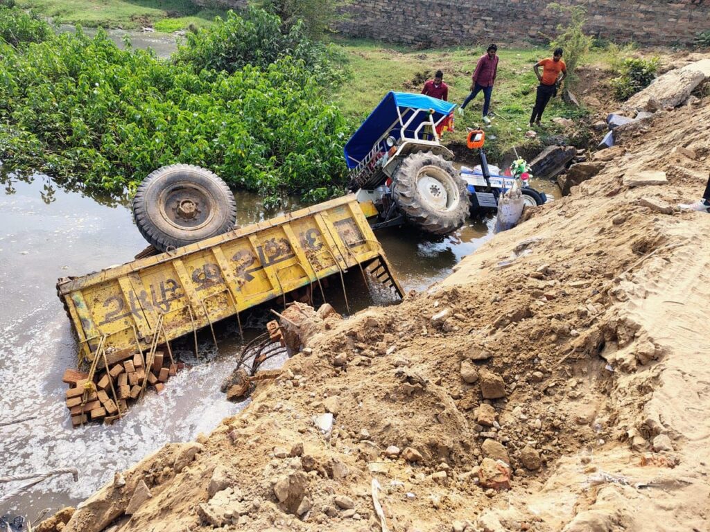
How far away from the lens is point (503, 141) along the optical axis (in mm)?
11688

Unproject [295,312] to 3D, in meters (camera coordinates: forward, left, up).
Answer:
(5.48, 0.67, -0.51)

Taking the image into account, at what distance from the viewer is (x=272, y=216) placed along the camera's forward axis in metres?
9.23

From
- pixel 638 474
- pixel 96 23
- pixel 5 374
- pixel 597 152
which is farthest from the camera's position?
pixel 96 23

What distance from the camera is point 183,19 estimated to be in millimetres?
24859

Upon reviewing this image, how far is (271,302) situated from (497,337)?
11.4 ft

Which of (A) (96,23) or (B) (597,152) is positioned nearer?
(B) (597,152)

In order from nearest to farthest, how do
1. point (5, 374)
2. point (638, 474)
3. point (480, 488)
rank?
point (638, 474) < point (480, 488) < point (5, 374)

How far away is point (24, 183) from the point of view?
963 cm

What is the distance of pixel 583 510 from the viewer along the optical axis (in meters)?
2.52

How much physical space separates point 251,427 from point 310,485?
82cm

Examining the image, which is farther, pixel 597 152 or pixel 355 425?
pixel 597 152

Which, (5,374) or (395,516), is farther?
(5,374)

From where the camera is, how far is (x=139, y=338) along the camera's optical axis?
5477 mm

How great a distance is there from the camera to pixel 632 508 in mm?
2414

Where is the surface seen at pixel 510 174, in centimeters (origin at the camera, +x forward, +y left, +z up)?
(977, -310, 181)

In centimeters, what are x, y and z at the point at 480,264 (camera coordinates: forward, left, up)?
(646, -165, 2)

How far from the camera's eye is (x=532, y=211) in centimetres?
816

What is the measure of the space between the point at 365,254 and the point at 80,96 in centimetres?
839

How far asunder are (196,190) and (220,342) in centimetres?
227

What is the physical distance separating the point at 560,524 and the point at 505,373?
143 cm

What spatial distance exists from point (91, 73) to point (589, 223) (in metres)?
11.8

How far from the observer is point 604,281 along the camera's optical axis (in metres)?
4.40
